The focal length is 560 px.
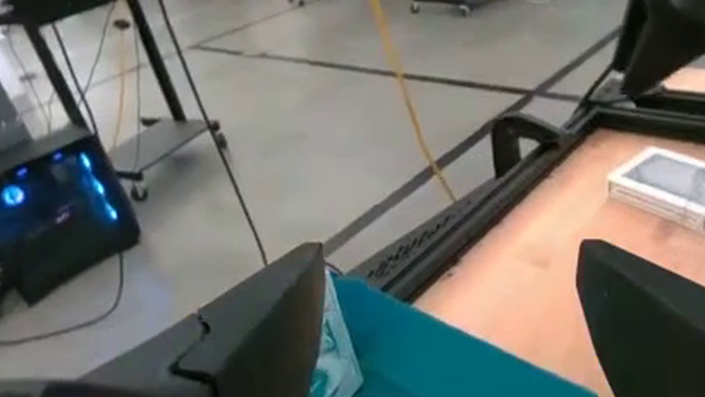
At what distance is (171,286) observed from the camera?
6.589 ft

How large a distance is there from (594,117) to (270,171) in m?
2.124

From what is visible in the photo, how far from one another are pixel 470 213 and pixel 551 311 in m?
0.113

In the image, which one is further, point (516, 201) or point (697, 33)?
point (516, 201)

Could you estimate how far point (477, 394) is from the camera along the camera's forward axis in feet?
0.959

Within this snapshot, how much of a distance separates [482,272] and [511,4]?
408.6 cm

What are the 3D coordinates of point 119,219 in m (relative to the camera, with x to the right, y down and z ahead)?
(-0.915, 0.077, 2.282)

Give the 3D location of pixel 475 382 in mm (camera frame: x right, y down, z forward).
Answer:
(64, 95, 289)

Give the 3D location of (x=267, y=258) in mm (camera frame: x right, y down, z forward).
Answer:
(-294, 208, 2004)

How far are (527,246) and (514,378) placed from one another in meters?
0.181

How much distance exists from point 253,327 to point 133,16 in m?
2.866

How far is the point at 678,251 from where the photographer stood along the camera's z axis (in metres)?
0.385

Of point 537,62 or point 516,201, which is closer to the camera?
point 516,201

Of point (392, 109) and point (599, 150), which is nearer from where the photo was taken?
point (599, 150)

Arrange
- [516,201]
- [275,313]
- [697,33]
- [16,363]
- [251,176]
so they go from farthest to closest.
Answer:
[251,176]
[16,363]
[516,201]
[697,33]
[275,313]

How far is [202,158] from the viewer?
2885 millimetres

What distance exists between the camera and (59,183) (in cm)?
212.2

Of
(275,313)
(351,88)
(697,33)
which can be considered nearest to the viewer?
(275,313)

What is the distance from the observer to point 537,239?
0.435m

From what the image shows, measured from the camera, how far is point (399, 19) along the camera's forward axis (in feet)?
14.173

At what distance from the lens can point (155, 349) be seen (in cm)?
6.8

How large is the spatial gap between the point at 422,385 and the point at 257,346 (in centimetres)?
27.5

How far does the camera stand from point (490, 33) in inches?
140.57
